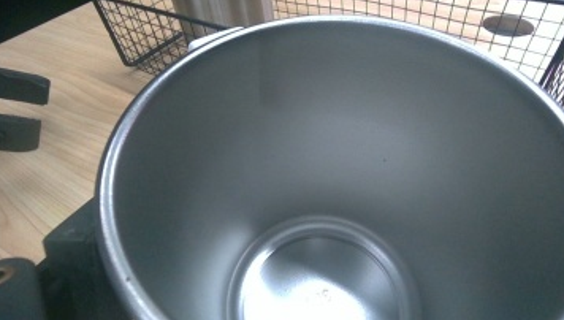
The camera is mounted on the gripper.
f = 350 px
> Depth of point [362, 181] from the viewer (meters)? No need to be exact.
0.13 metres.
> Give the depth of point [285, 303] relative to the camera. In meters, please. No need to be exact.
0.12 metres.
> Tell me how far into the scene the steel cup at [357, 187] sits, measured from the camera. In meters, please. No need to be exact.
0.13 metres.
